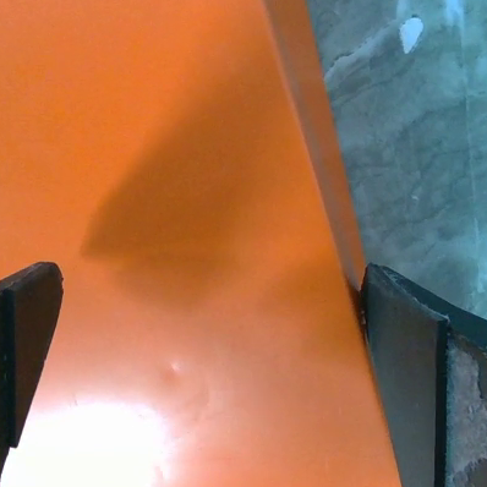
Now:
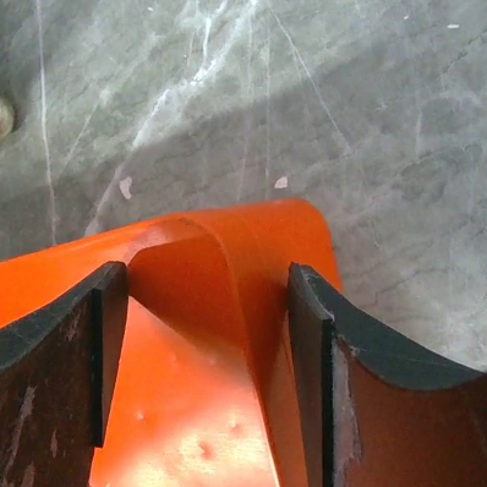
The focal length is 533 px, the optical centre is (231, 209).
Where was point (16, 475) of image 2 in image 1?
on the gripper
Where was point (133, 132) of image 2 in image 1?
out of view
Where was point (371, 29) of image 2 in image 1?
out of view
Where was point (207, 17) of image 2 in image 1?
out of view
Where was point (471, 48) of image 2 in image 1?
out of view
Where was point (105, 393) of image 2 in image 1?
on the gripper
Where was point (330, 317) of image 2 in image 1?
on the gripper
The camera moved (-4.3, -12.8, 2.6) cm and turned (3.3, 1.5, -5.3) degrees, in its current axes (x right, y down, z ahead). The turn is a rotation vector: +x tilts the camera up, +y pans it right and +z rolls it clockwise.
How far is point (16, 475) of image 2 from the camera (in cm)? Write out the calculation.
In image 1: it moves with the camera, so can't triangulate
Estimated depth ≈ 7.0 cm
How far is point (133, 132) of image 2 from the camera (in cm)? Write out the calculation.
In image 1: out of view, so can't triangulate
Estimated depth ≈ 23.0 cm
